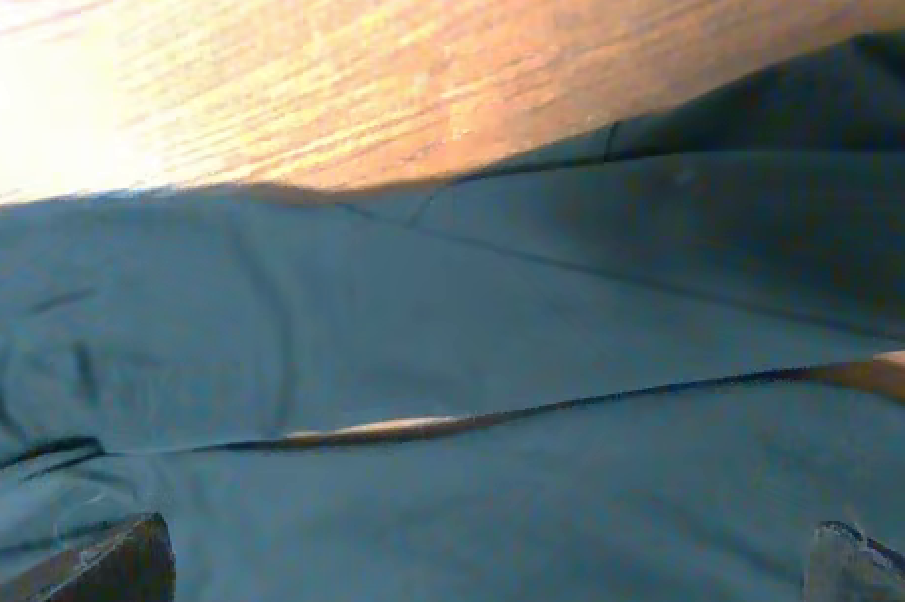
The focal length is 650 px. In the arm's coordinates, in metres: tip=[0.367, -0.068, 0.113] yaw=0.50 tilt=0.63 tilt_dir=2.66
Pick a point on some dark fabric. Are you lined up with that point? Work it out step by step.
Dark fabric: pixel (795, 226)
Spot straight below the gripper: (628, 473)
Error right in the picture ~ 0.050 m
Error up in the picture ~ 0.073 m
Picture right, in the arm's axes = (cos(yaw), sin(yaw)) = (cos(0.50), sin(0.50)) = (0.878, 0.479)
Picture up, in the arm's axes = (-sin(yaw), cos(yaw)) = (-0.479, 0.878)
Move = error right * picture right + error up * picture up = 0.050 * (0.878, 0.479) + 0.073 * (-0.479, 0.878) = (0.009, 0.088) m
New position = tip + move = (0.367, -0.068) + (0.009, 0.088) = (0.376, 0.020) m
Distance to move = sqrt(0.009**2 + 0.088**2) = 0.088 m
Lined up (within 0.02 m)? 0.088 >= 0.02, so no
